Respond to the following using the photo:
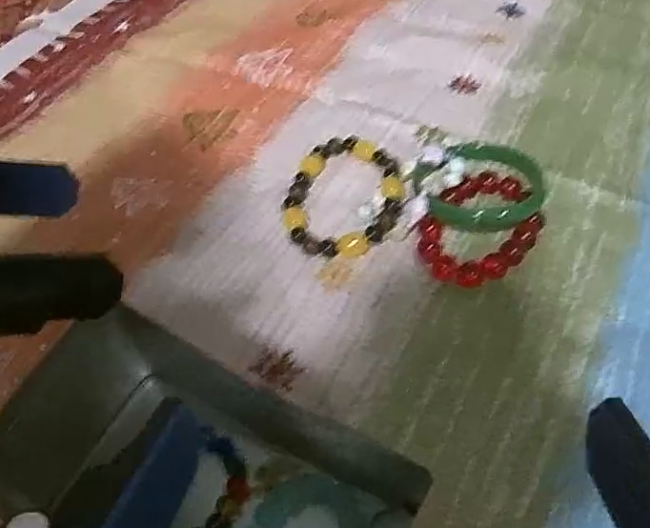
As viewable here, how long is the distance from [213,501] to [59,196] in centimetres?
13.7

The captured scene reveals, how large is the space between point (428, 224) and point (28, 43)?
16.10 inches

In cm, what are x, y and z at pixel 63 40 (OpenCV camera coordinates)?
(-23.9, -19.7, 46.2)

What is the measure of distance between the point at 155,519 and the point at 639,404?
0.743 feet

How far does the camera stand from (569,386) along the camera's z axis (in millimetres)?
246

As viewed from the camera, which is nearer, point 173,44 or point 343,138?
point 343,138

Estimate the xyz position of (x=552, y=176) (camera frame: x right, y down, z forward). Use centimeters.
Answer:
(13.3, -5.2, 32.5)

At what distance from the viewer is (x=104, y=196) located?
336 mm

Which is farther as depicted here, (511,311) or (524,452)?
(511,311)

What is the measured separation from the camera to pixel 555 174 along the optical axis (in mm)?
326

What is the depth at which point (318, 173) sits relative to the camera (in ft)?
1.104

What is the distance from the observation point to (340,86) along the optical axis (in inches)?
15.12

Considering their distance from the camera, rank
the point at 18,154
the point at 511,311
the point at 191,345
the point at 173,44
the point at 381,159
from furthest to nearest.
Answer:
the point at 173,44 > the point at 18,154 > the point at 381,159 > the point at 511,311 > the point at 191,345

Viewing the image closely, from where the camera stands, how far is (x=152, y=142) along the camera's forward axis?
1.196 ft

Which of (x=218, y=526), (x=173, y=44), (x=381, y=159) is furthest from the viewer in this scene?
(x=173, y=44)

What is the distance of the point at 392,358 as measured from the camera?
267 millimetres

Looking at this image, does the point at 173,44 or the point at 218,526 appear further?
the point at 173,44

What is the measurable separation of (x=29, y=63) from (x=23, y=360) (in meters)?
0.300

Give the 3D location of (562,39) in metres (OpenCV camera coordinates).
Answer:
(0.182, -0.176, 0.405)

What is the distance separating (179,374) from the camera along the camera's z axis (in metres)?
0.233

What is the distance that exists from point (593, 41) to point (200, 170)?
313 millimetres

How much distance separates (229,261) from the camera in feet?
0.996

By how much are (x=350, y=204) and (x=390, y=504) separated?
6.49 inches
